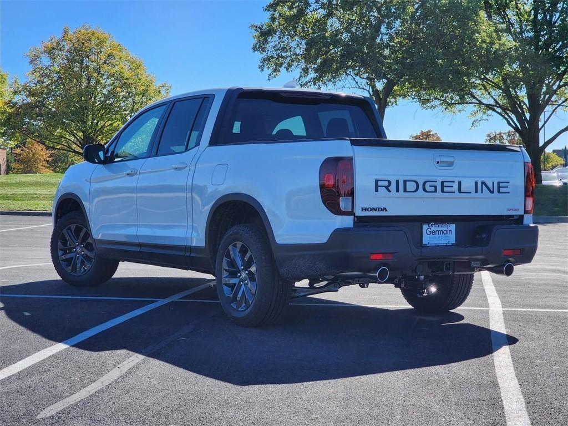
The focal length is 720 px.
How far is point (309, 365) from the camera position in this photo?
4.85 meters

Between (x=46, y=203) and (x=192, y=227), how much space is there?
25612 millimetres

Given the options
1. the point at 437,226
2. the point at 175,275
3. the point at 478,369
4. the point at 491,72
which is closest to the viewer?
the point at 478,369

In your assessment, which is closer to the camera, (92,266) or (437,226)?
(437,226)

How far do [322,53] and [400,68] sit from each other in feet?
12.2

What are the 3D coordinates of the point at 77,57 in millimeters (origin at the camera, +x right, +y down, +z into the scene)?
(-13268, -10018, 46344)

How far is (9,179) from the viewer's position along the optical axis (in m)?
46.0

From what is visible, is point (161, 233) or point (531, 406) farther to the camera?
point (161, 233)

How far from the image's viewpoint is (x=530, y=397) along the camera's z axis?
163 inches

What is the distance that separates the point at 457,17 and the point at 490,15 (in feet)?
15.4

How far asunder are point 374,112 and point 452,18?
26.3 metres

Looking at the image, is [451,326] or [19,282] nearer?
[451,326]

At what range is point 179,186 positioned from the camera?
6.75 metres

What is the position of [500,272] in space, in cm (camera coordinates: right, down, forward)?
(181, 49, 600)

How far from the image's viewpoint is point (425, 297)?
7000mm

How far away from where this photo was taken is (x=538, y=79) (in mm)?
32344

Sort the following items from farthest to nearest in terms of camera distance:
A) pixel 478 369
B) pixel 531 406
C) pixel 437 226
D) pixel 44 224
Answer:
pixel 44 224 > pixel 437 226 > pixel 478 369 > pixel 531 406

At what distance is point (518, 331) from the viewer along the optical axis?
19.6 feet

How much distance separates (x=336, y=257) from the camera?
527 cm

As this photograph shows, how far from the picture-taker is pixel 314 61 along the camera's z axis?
108 feet

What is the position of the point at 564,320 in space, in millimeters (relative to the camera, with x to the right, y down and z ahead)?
(2522, 970, 6473)

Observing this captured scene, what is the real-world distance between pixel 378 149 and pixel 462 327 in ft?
6.14

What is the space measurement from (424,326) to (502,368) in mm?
1443
